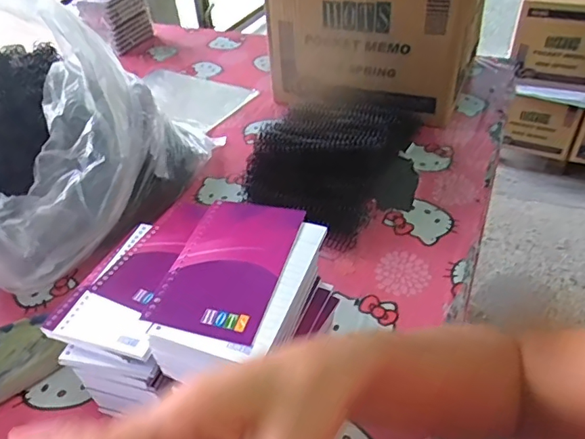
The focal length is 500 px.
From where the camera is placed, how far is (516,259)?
1.684 meters

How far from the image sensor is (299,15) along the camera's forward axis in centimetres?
78.2

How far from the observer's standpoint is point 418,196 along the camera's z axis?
66.6 centimetres

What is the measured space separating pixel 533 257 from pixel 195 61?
49.72 inches

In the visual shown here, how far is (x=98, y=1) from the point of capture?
1074mm

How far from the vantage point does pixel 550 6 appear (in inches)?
61.72

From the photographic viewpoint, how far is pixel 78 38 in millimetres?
600

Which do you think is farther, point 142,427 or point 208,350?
point 208,350

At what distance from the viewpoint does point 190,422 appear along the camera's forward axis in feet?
0.669

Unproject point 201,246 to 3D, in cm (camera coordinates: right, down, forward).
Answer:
(-7.0, 2.1, 38.5)

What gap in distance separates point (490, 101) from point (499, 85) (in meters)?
0.059

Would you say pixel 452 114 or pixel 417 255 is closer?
pixel 417 255

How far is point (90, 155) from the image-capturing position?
503 mm

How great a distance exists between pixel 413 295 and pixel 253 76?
2.102 feet

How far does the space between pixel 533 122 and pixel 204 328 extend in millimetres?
1798

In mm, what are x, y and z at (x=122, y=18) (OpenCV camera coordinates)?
(-378, -446, 1115)

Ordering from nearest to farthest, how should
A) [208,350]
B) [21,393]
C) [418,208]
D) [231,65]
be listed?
[208,350] < [21,393] < [418,208] < [231,65]

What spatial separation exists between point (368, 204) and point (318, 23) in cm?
32.4

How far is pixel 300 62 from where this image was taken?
2.752 ft

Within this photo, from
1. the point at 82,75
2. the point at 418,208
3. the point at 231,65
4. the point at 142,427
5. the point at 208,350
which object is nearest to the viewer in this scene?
the point at 142,427

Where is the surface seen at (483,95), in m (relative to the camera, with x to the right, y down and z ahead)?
(0.324, -0.211, 0.852)

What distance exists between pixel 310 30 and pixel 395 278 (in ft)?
1.449
